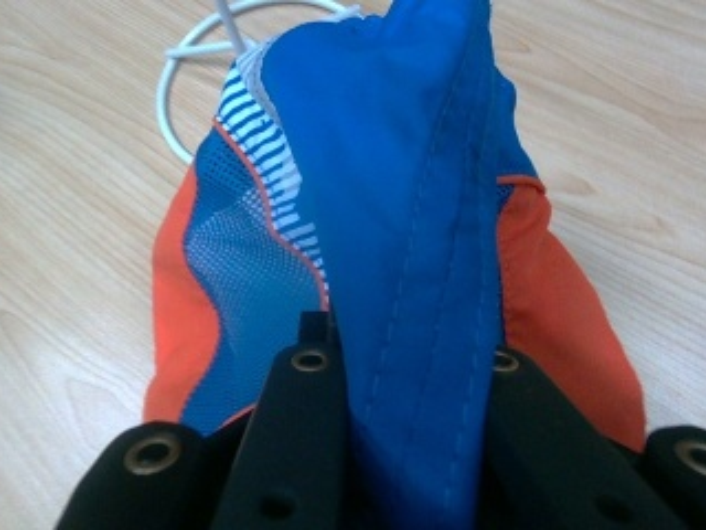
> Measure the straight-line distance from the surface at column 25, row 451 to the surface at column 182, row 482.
216mm.
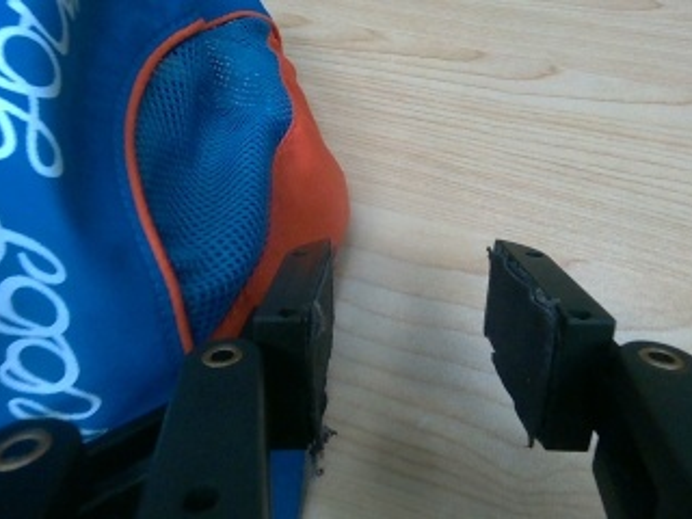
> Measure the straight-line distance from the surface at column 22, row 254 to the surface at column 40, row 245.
3mm.
